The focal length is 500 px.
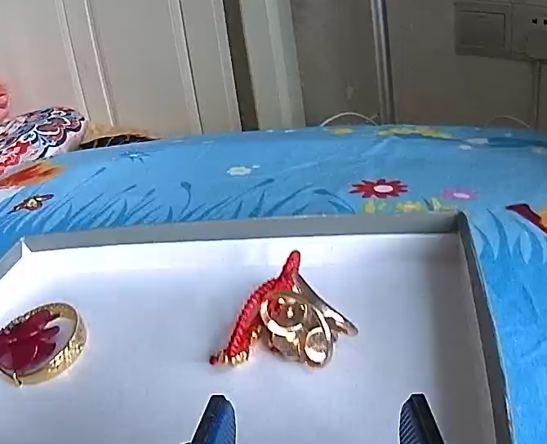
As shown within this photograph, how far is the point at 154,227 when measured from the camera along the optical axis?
0.30 meters

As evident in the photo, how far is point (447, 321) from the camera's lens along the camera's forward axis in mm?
227

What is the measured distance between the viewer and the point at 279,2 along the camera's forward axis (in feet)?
2.52

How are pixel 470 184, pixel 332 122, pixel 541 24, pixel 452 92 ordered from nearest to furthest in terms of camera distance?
1. pixel 470 184
2. pixel 541 24
3. pixel 452 92
4. pixel 332 122

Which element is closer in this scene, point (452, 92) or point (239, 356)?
point (239, 356)

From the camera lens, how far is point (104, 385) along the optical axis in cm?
23.0

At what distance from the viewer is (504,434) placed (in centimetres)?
14.2

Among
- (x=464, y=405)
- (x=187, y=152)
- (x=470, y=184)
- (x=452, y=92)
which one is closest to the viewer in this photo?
(x=464, y=405)

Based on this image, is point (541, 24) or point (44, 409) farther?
point (541, 24)

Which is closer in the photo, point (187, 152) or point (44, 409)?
point (44, 409)

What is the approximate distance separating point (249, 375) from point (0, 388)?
143 millimetres

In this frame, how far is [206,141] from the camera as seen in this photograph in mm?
500

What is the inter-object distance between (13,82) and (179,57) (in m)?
0.57

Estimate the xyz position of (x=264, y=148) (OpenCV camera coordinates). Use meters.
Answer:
(-0.008, -0.069, 0.470)

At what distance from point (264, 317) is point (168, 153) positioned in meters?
0.31

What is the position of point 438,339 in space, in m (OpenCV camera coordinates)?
(0.076, 0.053, 0.219)

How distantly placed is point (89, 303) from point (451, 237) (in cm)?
21.4

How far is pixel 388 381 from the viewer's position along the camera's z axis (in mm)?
203

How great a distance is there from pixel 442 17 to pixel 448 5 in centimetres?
2.3

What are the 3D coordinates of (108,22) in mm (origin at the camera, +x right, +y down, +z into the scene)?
(-338, -413, 938)

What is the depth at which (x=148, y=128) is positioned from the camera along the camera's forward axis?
3.348ft

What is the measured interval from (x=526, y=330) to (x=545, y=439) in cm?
6.5

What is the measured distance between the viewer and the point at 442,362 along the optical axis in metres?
0.21
